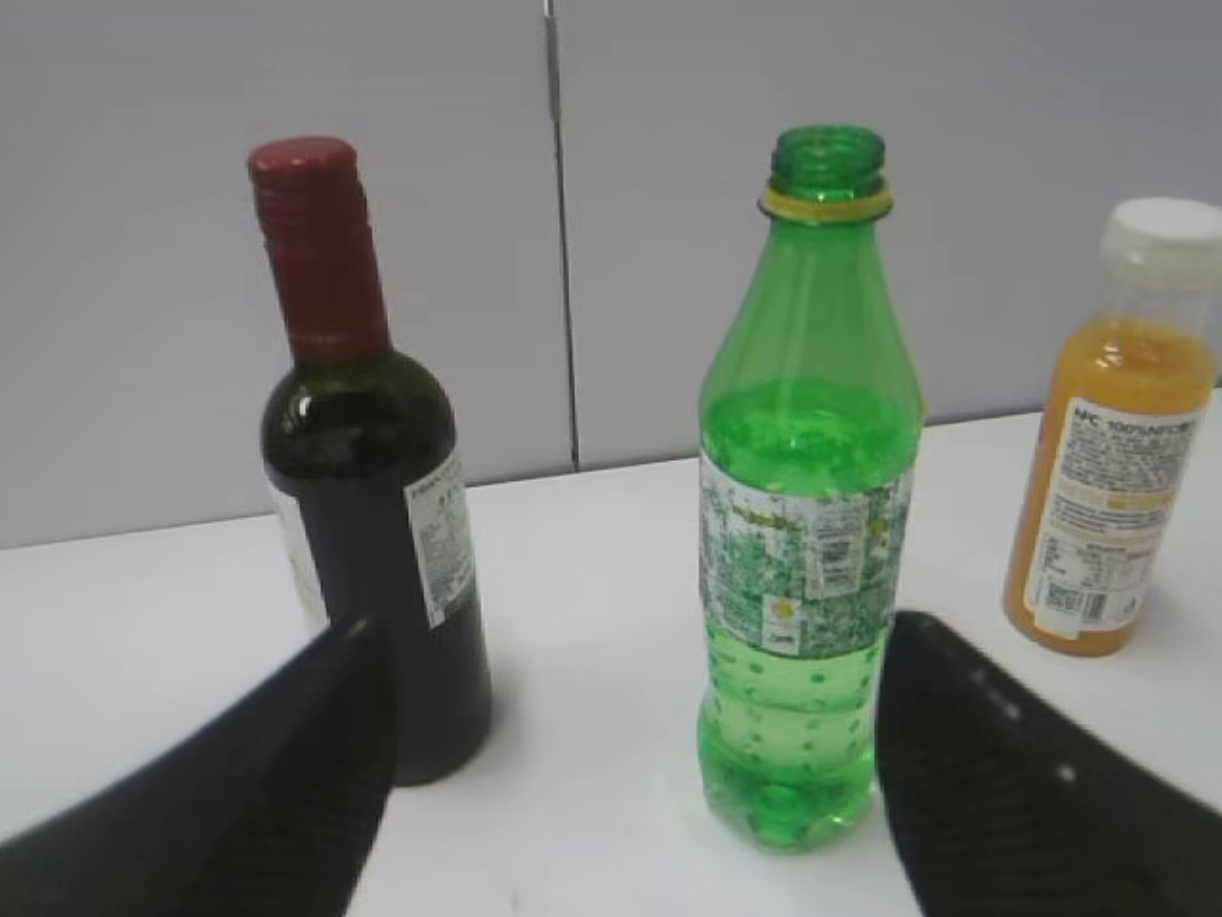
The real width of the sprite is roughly 5.4 cm.
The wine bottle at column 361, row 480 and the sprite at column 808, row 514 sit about 12.6 cm from each other.
